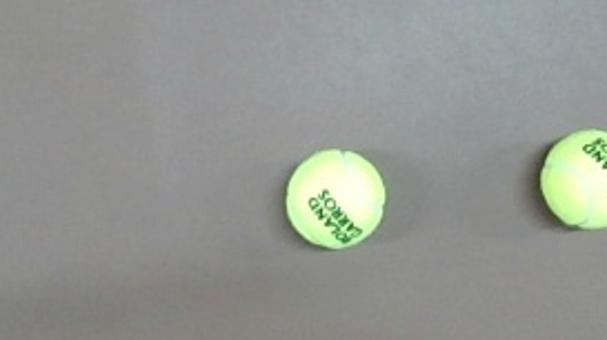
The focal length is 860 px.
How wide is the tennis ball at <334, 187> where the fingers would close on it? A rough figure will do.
65 mm
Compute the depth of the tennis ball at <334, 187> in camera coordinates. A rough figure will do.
575 mm
